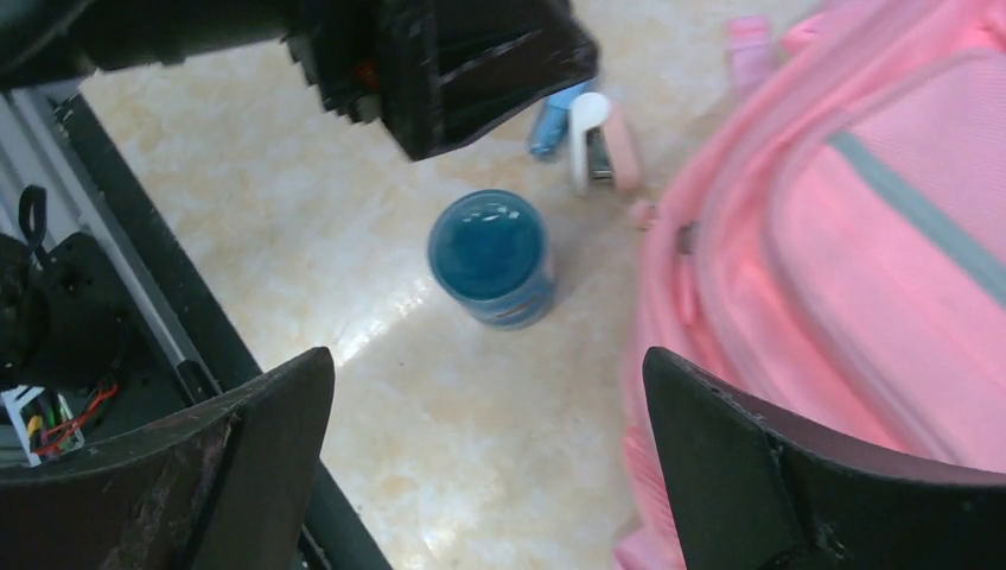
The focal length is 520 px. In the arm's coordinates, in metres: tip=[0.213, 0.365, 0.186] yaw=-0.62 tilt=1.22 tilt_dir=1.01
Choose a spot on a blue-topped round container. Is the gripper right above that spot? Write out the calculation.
Blue-topped round container: pixel (486, 249)
Where the gripper would land: (541, 417)
Gap right in the image ≈ -0.021 m
Gap up in the image ≈ 0.079 m
Image right, in the arm's axes = (cos(yaw), sin(yaw)) = (cos(-0.62), sin(-0.62)) = (0.814, -0.581)
Image up, in the arm's axes = (-sin(yaw), cos(yaw)) = (0.581, 0.814)
Move = gap right * image right + gap up * image up = -0.021 * (0.814, -0.581) + 0.079 * (0.581, 0.814) = (0.029, 0.077) m
New position = tip + move = (0.213, 0.365) + (0.029, 0.077) = (0.242, 0.442) m
Distance to move = sqrt(0.029^2 + 0.077^2) = 0.082 m
Lined up (within 0.02 m)? 0.082 >= 0.02, so no
